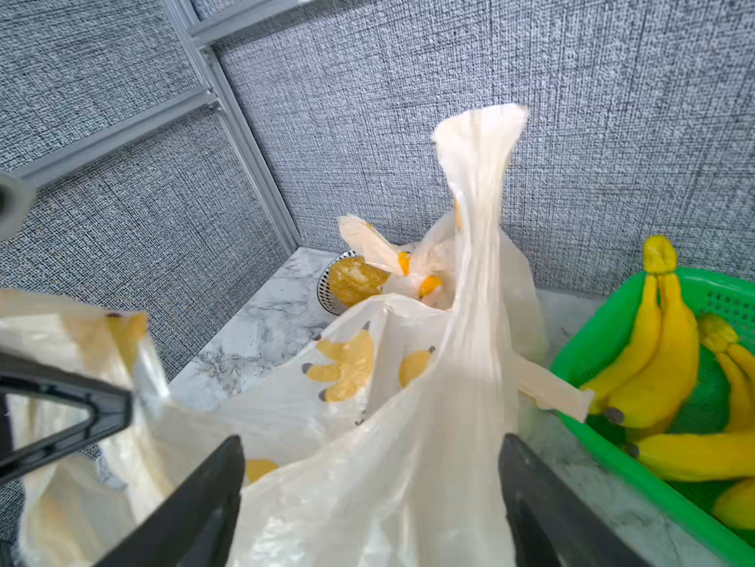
Prompt: Approach-axis distance from fingertips to the yellow bananas at 656,363, please. Answer in a sentence.
Response: It's 21.5 cm.

Prompt: So is the yellow bananas at 656,363 left of the fingers, or right of them? Tell me briefly.
Response: My answer: right.

